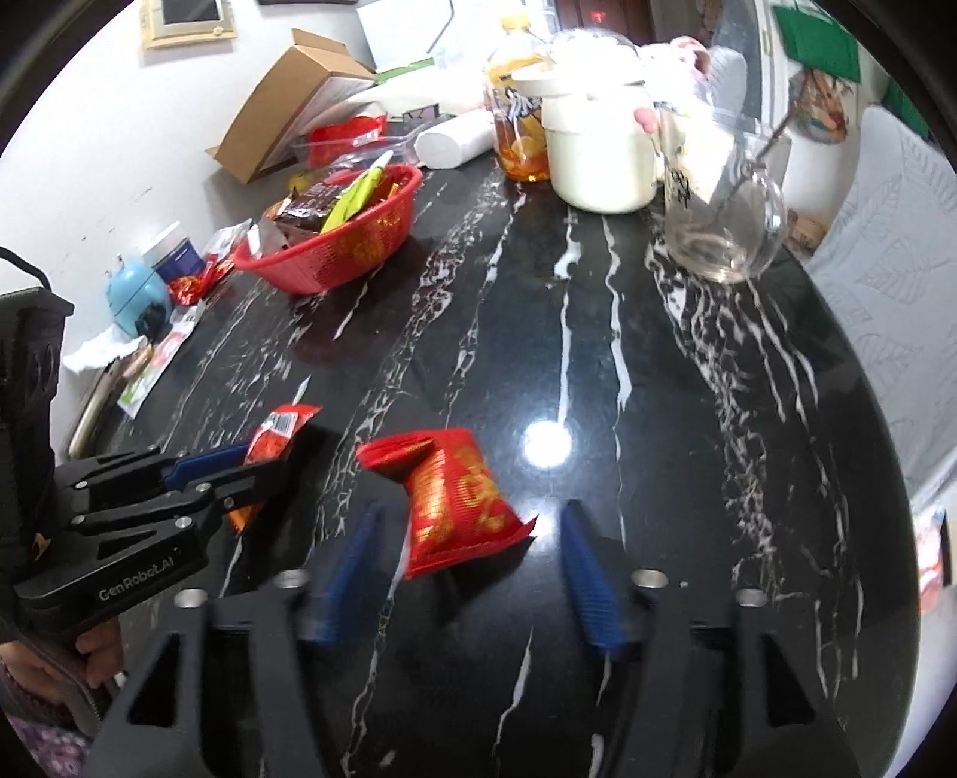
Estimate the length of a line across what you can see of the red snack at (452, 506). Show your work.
Real span ≈ 4.4 cm
Edge pixels: (423, 431), (473, 557)
Span in pixels = √((473 - 423)² + (557 - 431)²) = 136 px
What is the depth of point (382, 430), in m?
0.18
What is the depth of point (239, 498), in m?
0.13
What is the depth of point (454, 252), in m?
0.27
